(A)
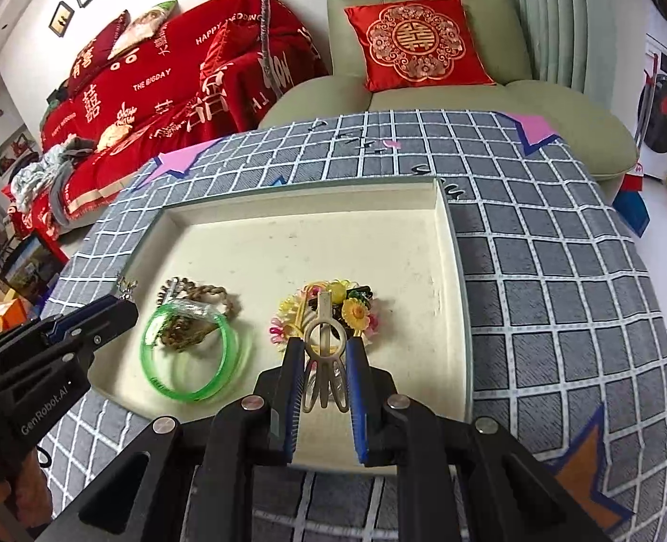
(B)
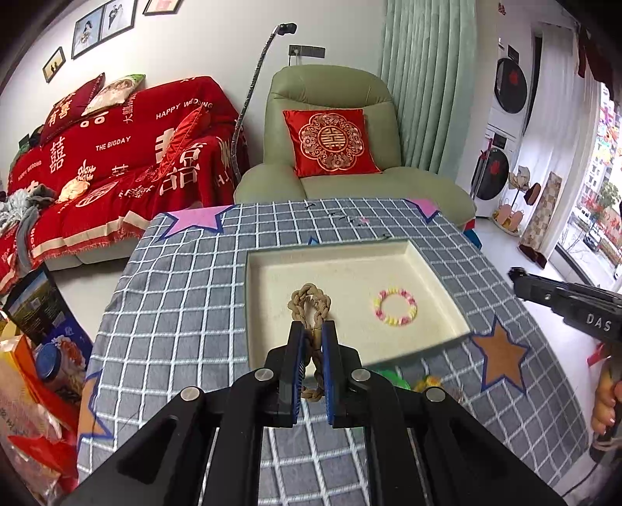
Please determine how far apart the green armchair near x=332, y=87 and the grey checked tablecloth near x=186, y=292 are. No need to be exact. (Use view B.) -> 127 cm
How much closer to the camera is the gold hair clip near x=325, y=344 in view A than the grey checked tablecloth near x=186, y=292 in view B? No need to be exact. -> 21 cm
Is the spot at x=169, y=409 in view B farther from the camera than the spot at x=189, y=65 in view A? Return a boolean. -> false
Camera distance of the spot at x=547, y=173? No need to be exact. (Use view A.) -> 25 cm
